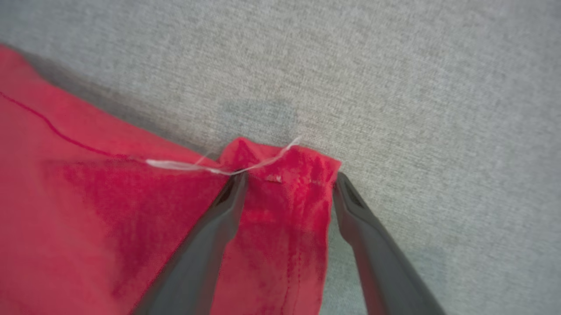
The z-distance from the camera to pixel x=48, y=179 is 91 mm.
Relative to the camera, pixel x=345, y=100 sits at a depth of 94 mm.
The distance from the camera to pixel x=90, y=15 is 85 mm.
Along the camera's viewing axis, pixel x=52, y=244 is 94 mm out.
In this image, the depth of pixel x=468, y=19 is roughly 94 mm.
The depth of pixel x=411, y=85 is 95 mm.
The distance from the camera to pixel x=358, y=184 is 100 mm.
